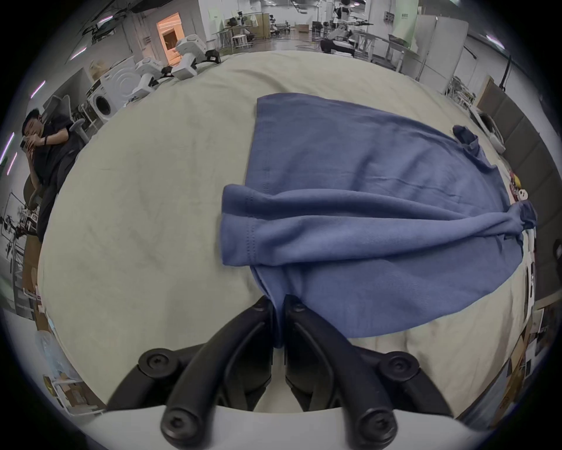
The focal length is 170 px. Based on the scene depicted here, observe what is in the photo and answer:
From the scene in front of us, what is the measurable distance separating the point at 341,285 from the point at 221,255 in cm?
9.0

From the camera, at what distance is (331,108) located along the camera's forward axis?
186 mm

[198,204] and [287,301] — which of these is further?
[198,204]

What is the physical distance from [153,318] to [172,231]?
3.16 inches

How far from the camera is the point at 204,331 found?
9.8 cm

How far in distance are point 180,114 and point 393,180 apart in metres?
0.344

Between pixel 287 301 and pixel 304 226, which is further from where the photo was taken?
pixel 304 226

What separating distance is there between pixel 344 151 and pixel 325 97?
0.488 feet

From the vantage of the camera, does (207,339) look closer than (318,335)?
No

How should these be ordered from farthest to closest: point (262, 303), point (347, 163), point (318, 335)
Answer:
point (347, 163) > point (262, 303) > point (318, 335)

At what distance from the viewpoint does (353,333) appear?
0.097m

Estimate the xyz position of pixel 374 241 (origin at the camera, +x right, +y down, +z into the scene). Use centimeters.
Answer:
(7.0, 1.2, 11.2)

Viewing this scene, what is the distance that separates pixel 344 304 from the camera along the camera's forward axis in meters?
0.104

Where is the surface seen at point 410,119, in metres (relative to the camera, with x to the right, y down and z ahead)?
(0.215, -0.177, 0.183)

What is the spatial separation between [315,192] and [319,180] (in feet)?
0.062

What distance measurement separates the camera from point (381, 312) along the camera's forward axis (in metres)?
0.100

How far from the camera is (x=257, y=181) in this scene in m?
0.143

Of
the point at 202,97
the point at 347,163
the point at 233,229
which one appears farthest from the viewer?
the point at 202,97

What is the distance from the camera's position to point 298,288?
110 mm

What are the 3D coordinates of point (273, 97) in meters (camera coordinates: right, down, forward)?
(-0.010, -0.185, 0.195)

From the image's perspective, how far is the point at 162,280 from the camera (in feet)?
0.368

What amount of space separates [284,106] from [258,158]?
0.103m

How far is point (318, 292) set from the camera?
109mm
